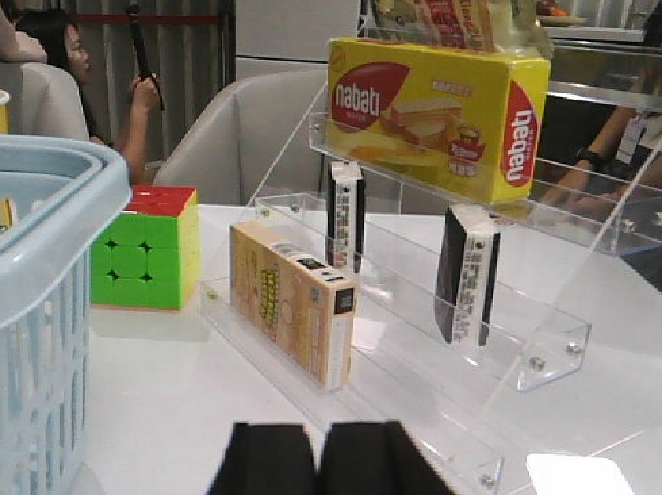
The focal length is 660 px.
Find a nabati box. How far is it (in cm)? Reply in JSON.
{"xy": [439, 100], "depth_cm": 45.6}
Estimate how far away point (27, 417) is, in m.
0.287
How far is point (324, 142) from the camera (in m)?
0.584
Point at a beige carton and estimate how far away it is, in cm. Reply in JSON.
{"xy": [290, 300], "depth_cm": 50.1}
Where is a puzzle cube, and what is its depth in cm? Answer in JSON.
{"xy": [145, 249], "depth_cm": 57.7}
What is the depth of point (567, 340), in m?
0.376
